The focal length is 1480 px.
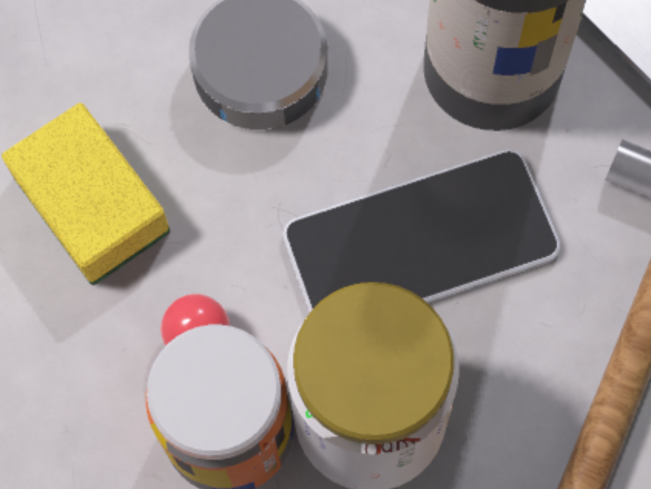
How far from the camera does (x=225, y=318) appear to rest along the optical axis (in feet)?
2.803

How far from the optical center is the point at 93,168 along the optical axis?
0.875 metres

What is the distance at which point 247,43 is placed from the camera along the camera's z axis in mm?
903

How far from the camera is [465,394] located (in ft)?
2.839

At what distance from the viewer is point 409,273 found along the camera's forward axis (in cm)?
88.1

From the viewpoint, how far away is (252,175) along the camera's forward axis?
912mm

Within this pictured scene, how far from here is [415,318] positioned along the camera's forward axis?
742 mm

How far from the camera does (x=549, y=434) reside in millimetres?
857

